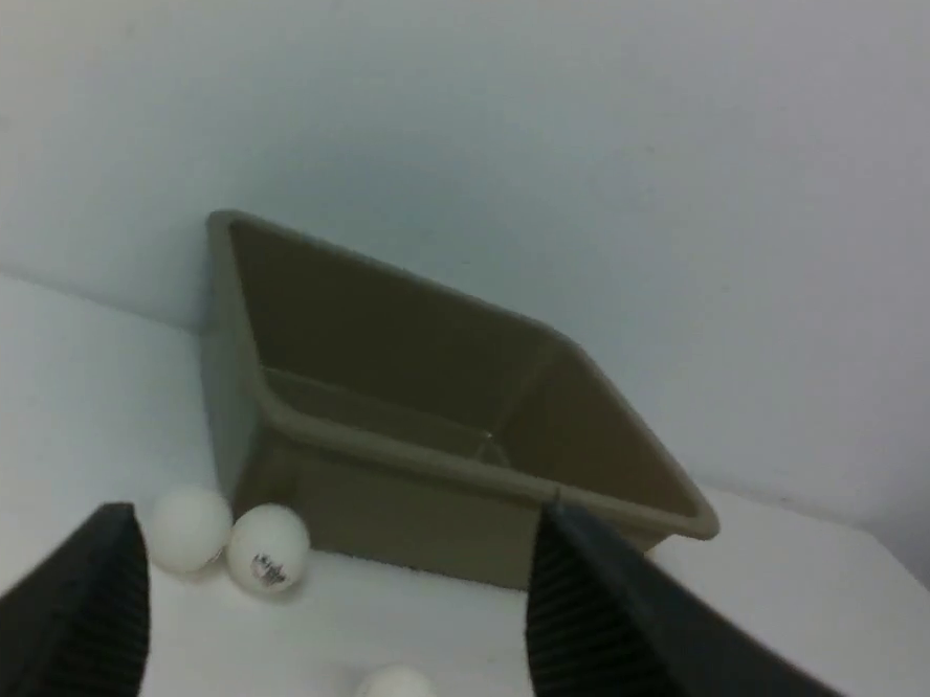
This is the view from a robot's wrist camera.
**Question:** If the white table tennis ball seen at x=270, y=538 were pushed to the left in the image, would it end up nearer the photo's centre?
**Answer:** No

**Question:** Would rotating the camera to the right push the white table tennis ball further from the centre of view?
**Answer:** Yes

